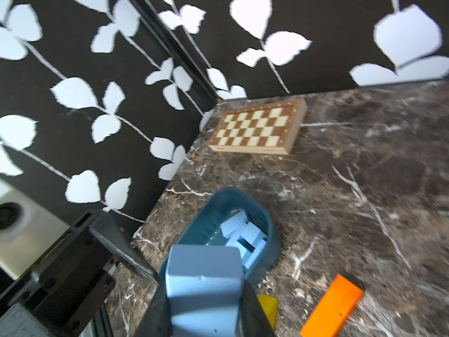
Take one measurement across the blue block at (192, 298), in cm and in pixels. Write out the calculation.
Physical size: about 2.7 cm
Edges: (168, 298), (239, 298)
Size in the image = 239 - 168 = 71 px
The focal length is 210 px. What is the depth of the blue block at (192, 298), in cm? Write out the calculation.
Distance from the camera = focal length * physical size / size in the image = 210 * 2.7 / 71 = 8.0 cm
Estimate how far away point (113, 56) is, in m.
0.603
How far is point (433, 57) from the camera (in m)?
0.333
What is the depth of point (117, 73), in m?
0.616
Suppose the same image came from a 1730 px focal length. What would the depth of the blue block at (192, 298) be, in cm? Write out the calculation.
Distance from the camera = focal length * physical size / size in the image = 1730 * 2.7 / 71 = 65.8 cm
